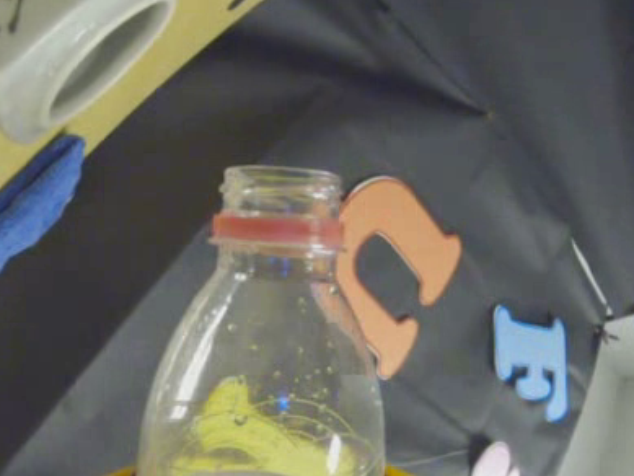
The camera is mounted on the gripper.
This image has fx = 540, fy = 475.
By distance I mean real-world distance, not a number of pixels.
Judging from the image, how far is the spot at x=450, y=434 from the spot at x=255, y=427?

101.5 cm

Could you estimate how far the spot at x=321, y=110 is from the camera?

91.7 cm

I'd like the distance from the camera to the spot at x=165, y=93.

74.4 cm

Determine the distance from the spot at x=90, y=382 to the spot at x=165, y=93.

48.6 cm

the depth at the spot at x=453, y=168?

110.7 cm

